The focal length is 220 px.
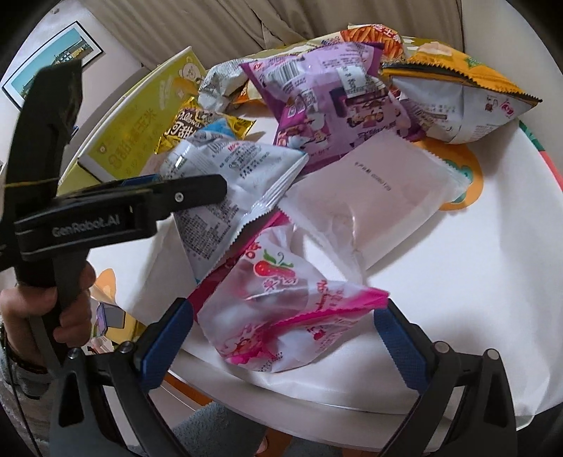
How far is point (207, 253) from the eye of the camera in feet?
0.451

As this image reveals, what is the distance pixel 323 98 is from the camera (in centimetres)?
13.0

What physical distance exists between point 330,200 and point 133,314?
0.224 meters

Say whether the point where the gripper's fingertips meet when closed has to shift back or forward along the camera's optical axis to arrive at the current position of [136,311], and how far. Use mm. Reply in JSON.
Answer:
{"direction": "forward", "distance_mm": 54}

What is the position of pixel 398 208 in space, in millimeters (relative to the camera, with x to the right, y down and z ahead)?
(71, -19, 116)

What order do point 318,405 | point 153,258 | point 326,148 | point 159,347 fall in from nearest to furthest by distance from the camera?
1. point 159,347
2. point 318,405
3. point 326,148
4. point 153,258

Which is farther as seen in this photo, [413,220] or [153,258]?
[153,258]

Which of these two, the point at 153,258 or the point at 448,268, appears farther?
the point at 153,258

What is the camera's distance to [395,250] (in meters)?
0.122

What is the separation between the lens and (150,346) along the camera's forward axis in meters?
0.062

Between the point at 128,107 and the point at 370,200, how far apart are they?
0.328 m

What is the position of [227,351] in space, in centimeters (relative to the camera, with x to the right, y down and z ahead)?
(-2.6, 5.5, 9.3)

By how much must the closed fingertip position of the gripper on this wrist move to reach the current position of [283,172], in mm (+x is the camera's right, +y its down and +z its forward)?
(0, -84, 18)

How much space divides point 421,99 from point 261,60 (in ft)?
0.458

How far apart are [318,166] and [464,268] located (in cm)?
14.0

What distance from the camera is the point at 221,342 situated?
9.1cm

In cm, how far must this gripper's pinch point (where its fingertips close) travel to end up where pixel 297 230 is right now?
5.0

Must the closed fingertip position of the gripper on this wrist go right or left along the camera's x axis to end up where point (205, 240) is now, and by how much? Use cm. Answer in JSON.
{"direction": "left", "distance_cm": 5.1}

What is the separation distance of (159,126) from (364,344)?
14.86 inches

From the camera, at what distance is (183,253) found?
18.8cm

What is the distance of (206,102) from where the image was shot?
0.819ft

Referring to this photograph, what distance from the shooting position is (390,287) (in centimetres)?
11.4

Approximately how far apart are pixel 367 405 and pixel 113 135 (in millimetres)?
377

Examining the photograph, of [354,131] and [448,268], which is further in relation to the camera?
[354,131]

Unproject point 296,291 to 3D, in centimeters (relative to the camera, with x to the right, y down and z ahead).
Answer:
(0.6, 2.0, 8.1)

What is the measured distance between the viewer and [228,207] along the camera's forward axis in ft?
0.444

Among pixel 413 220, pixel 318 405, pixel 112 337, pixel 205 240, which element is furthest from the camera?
pixel 112 337
